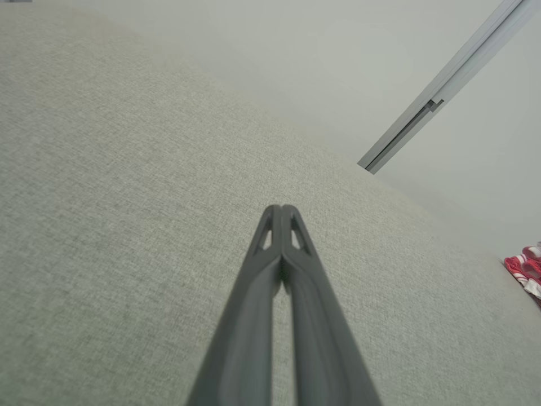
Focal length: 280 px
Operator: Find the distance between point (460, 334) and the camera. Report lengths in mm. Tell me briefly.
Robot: The camera's distance to point (460, 334) comes out to 265mm.
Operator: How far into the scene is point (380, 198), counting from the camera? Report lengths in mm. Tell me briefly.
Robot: The camera's distance to point (380, 198) comes out to 390mm.
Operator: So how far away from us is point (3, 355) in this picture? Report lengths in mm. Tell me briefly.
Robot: The estimated depth of point (3, 355) from the camera is 116mm.
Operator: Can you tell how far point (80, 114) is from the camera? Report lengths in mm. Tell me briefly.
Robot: Point (80, 114) has a depth from the camera of 222mm.
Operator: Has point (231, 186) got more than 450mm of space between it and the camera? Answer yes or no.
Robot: no
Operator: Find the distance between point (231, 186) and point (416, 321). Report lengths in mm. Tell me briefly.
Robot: Point (416, 321) lies at a distance from point (231, 186) of about 209mm.
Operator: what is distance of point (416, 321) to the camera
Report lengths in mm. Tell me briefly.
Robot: Point (416, 321) has a depth from the camera of 247mm.
